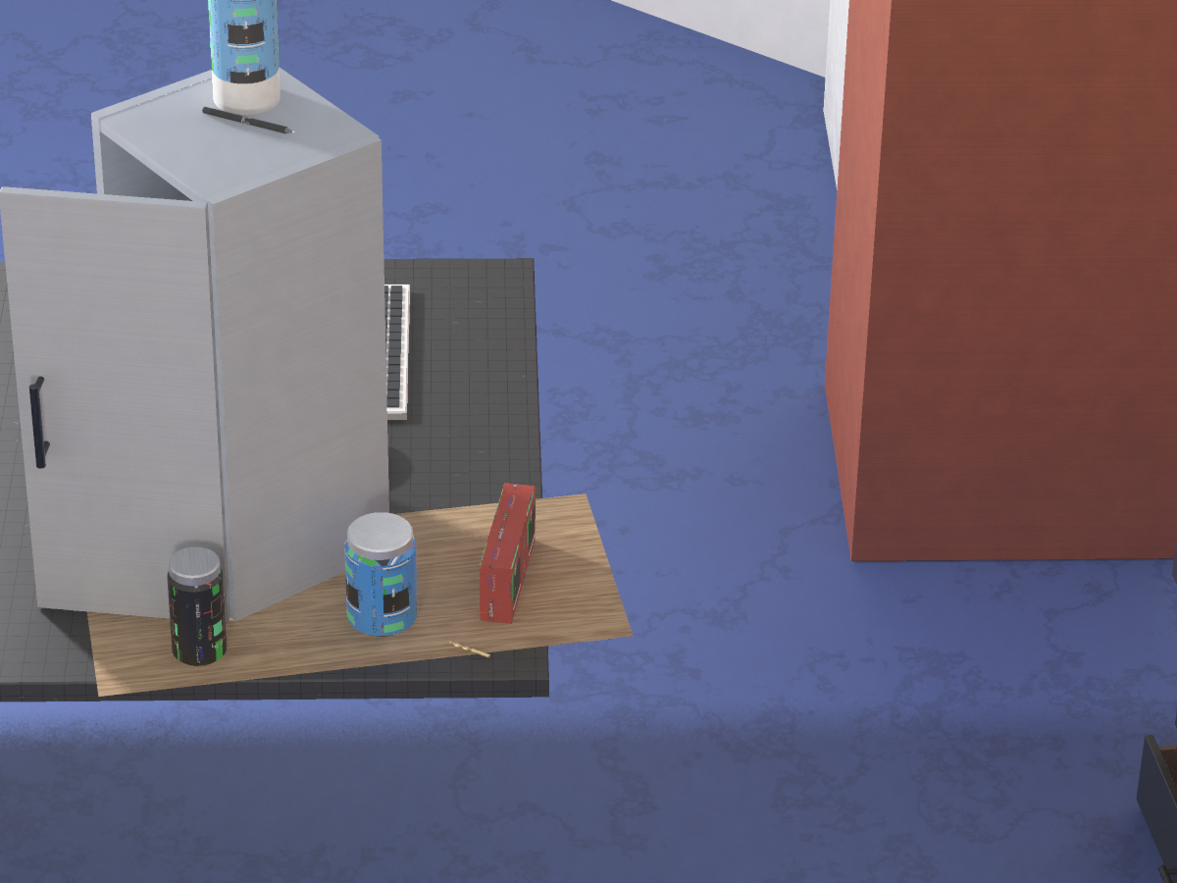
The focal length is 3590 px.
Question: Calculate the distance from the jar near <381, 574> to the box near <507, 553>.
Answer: around 16 centimetres

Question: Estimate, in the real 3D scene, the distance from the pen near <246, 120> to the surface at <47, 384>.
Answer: around 37 centimetres

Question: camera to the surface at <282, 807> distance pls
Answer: around 507 centimetres

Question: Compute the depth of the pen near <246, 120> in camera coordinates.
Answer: around 405 centimetres

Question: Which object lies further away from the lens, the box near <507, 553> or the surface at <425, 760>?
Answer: the surface at <425, 760>

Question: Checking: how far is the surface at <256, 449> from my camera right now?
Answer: around 414 centimetres

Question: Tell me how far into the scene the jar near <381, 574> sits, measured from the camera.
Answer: around 417 centimetres

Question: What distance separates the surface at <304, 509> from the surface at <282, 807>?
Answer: around 95 centimetres

